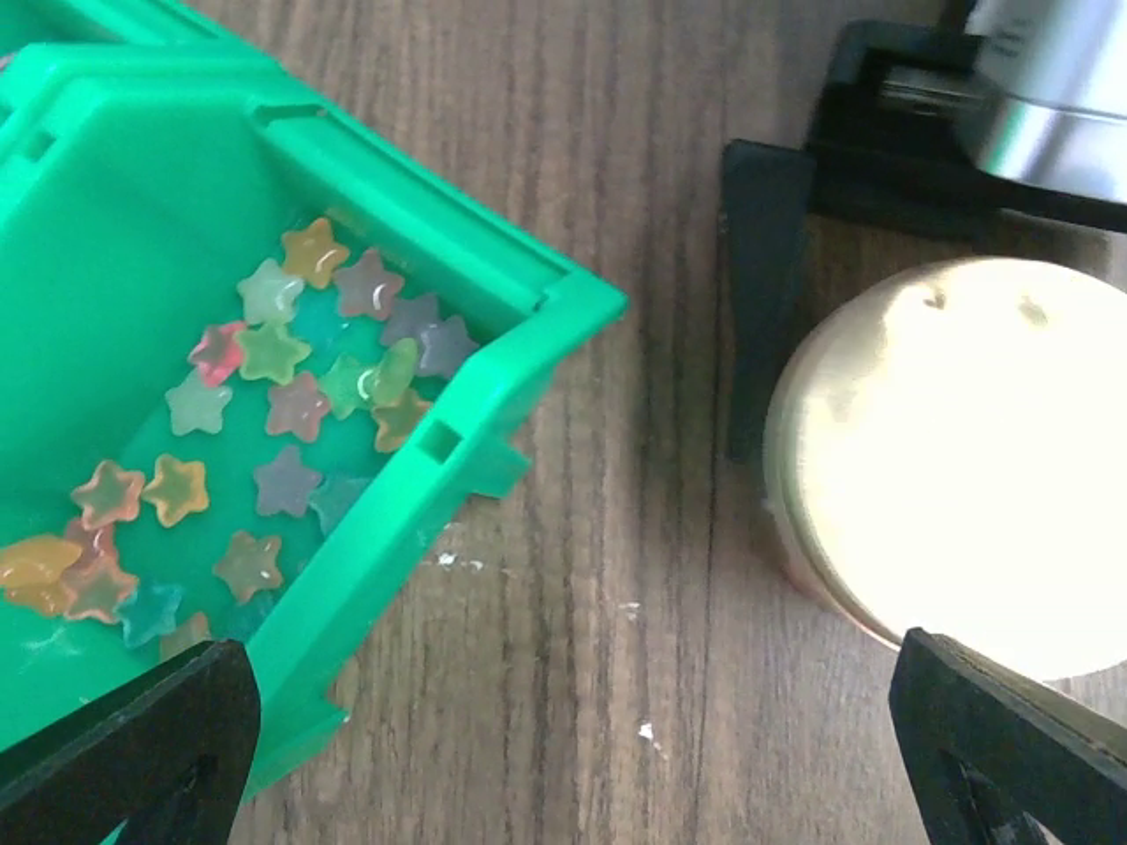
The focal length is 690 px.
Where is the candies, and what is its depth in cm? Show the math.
Position in the image: (302, 398)
Opposite edges: (297, 437), (300, 375)
Span in the image = √((300 - 297)² + (437 - 375)²) = 62 px
Real span ≈ 1.9 cm
Distance from the camera = focal length × real span / span in the image = 690 × 1.9 / 62 = 21.1 cm
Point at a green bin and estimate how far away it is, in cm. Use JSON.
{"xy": [513, 379], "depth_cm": 13.5}
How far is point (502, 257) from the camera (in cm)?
17.8
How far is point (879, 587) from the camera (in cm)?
13.1
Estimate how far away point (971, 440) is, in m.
0.13
